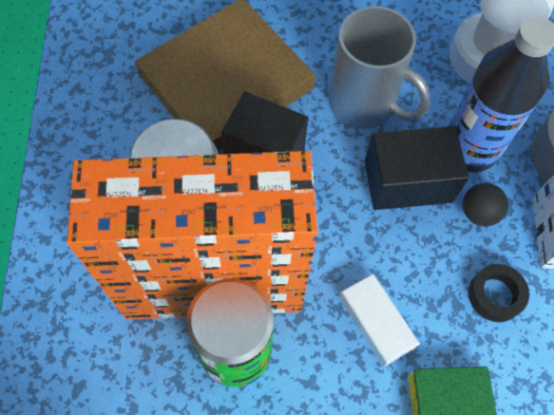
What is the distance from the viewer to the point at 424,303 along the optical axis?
2.096 ft

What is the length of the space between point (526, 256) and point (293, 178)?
12.50 inches

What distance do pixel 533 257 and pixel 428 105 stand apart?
0.594 ft

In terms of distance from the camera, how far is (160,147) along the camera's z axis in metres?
0.590

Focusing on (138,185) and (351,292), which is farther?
(351,292)

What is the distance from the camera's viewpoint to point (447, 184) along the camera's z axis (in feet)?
2.081

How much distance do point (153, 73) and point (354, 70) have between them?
219 mm

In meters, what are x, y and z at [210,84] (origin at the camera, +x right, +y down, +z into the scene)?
(-0.070, -0.129, 0.697)

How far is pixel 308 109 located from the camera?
2.363ft

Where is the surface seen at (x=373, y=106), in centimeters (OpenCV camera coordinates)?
(9.7, -10.2, 67.1)

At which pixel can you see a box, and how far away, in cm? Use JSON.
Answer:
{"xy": [194, 227], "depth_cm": 43.9}

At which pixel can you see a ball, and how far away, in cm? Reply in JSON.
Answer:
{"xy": [485, 204], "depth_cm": 63.6}

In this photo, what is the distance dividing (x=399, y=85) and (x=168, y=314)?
314 millimetres

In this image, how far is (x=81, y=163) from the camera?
455 millimetres

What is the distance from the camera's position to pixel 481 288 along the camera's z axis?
2.054 feet

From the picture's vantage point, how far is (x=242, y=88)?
2.284 feet

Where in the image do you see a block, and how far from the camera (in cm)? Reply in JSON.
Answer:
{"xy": [378, 320], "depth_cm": 60.7}

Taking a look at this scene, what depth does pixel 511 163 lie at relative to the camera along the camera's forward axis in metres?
0.699
